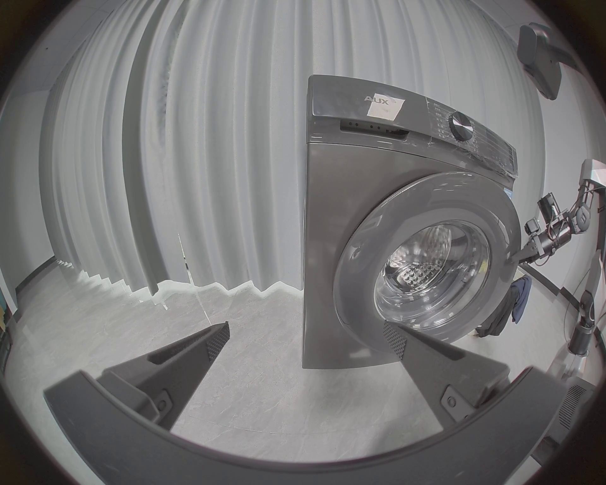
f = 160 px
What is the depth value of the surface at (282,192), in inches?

About 29.2 in.

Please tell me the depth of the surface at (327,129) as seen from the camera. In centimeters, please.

About 22.8 cm.

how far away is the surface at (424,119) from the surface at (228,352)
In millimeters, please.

About 944 mm.

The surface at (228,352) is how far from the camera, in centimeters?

About 58.0 cm.

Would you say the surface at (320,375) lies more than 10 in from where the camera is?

Yes.

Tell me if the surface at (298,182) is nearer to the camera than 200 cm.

Yes.

